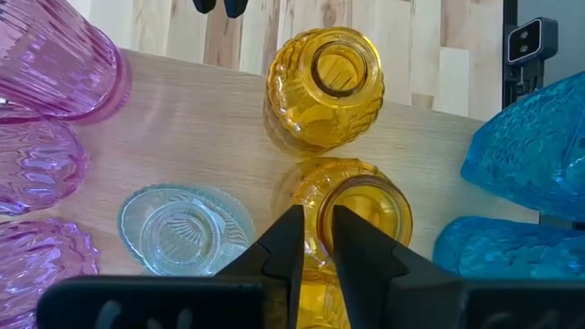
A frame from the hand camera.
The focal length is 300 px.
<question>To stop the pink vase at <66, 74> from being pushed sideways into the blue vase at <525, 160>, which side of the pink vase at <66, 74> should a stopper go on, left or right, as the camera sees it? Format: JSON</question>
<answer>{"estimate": "right"}</answer>
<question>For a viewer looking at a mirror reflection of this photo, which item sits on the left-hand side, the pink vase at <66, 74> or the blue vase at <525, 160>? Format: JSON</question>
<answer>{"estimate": "the blue vase"}</answer>
